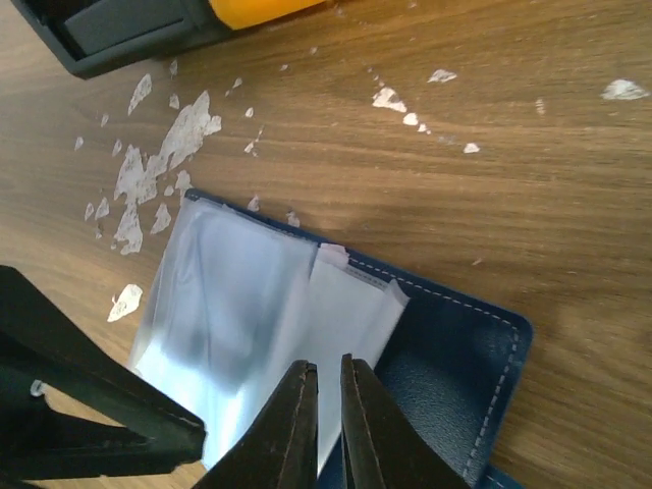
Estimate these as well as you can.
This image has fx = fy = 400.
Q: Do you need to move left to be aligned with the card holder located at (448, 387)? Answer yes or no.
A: No
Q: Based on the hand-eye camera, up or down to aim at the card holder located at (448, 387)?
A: down
